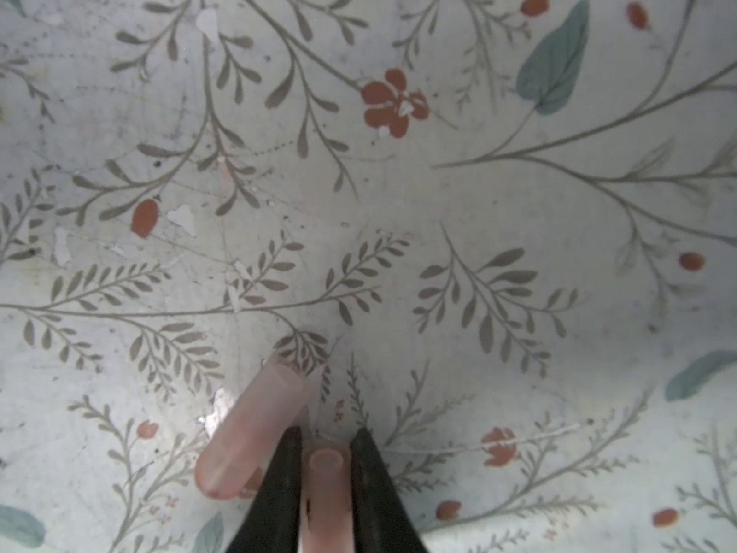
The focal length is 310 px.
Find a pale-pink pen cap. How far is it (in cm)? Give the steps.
Pixel: (275, 396)
Endpoints: (206, 495), (295, 368)
Apparent size = √((295 - 206)² + (495 - 368)²) = 155 px
True size ≈ 4.6 cm
Distance = focal length × true size / apparent size = 310 × 4.6 / 155 = 9.2 cm
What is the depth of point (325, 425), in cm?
9.6
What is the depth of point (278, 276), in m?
0.09
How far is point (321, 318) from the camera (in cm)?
9.4
